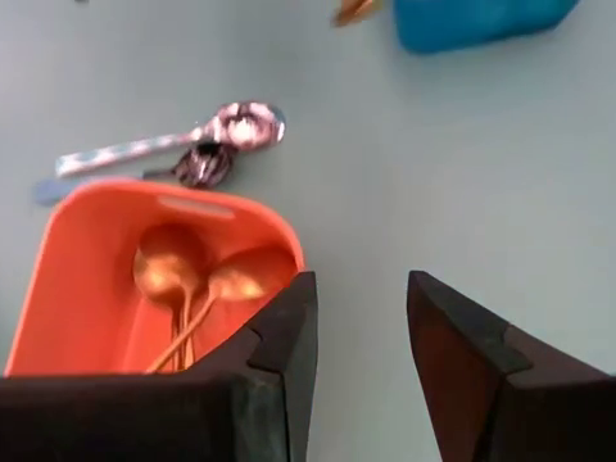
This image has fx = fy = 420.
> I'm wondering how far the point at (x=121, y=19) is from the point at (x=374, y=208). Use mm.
~274 mm
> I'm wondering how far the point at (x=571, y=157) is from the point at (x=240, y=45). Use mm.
~251 mm
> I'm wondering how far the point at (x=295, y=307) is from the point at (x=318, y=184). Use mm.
~208 mm
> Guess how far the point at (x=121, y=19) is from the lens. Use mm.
356 mm.
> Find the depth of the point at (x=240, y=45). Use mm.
Somewhere near 326 mm.
